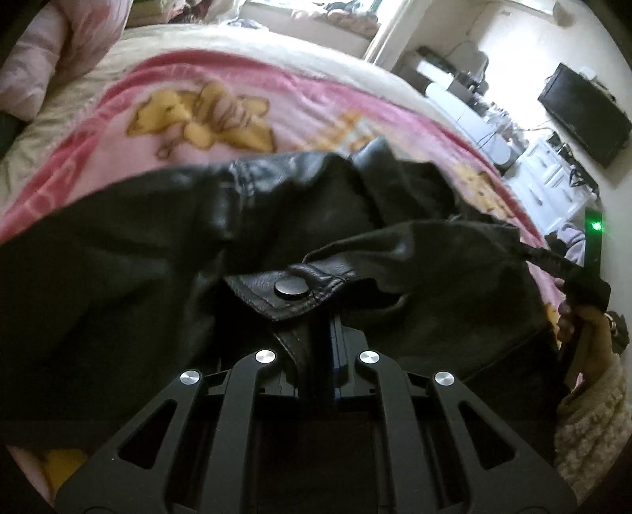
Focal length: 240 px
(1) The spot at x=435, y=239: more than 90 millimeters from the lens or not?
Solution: Yes
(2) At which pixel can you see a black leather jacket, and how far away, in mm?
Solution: x=158, y=245, 119 millimeters
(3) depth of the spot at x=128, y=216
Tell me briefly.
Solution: Maybe 119 millimeters.
